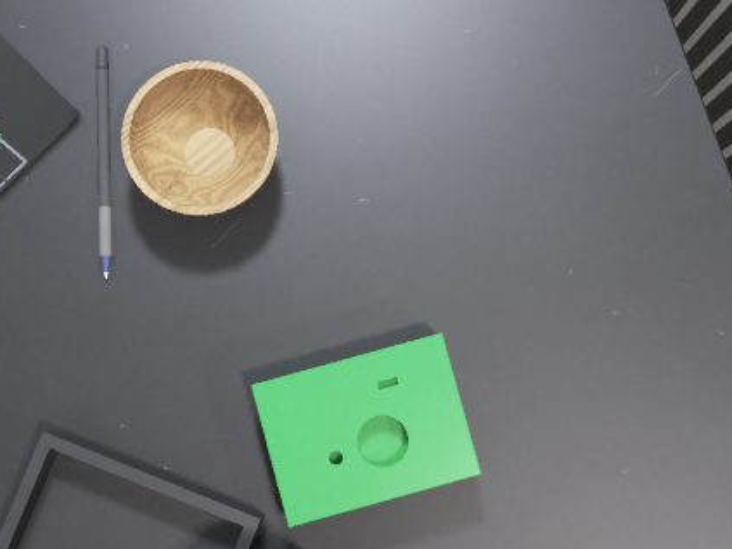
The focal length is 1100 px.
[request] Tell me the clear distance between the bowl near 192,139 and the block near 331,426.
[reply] around 0.10 m
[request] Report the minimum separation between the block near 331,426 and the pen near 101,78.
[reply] around 0.11 m
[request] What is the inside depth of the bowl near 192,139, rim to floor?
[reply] around 0.04 m
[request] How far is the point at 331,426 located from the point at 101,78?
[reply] around 0.26 m
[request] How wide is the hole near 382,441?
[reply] around 0.03 m
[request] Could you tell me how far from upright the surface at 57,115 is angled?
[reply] around 31 deg
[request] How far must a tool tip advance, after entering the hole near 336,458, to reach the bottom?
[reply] around 0.01 m
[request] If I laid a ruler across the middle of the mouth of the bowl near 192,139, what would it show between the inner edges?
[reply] around 0.08 m
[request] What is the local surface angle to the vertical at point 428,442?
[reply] around 90 deg
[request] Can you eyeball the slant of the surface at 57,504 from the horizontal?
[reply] around 0 deg
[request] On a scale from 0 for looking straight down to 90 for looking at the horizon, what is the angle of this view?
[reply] around 6 deg
